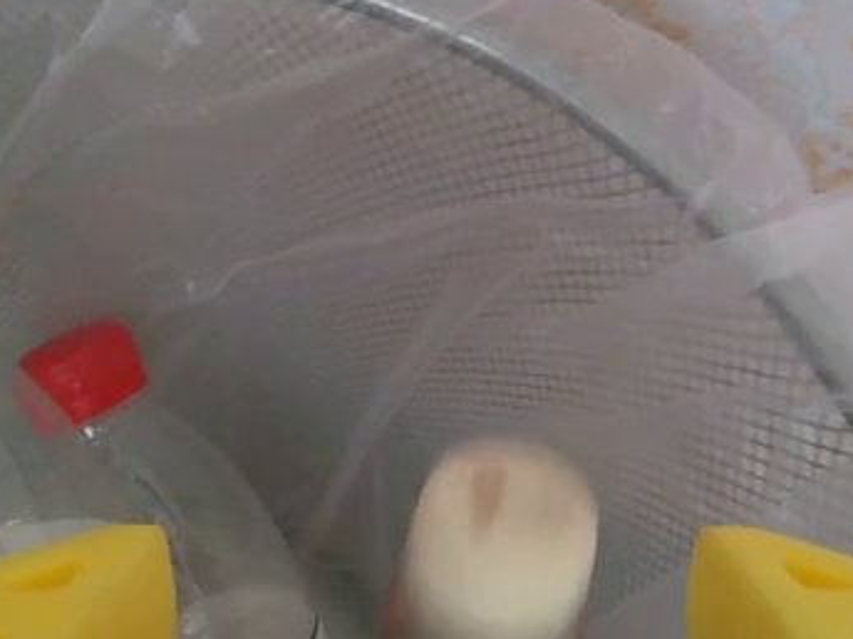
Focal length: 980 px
[request] Which side of the image would the pale cap located at <467, 608> move toward on its way to the red-capped bottle located at <80, 370>, the left or the right?
[reply] Left.
[request] From where the camera sits, is the red-capped bottle located at <80, 370> closer or farther than the pale cap located at <467, 608>?
[reply] Farther.
[request] With this view, which vertical direction should the gripper go to avoid bumping into the pale cap located at <467, 608>?
[reply] Up.
